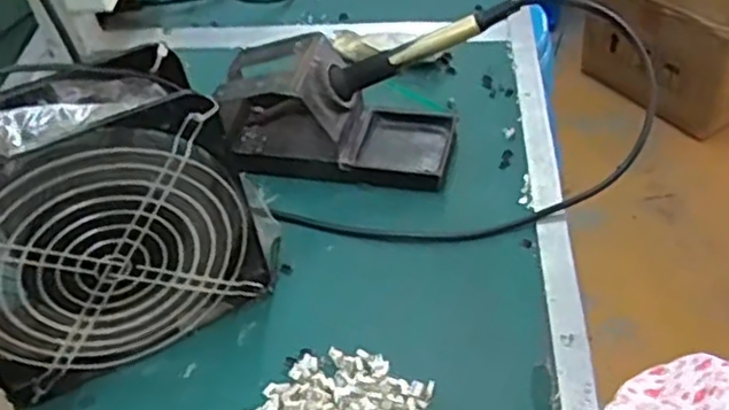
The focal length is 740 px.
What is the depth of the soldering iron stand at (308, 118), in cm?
50.4
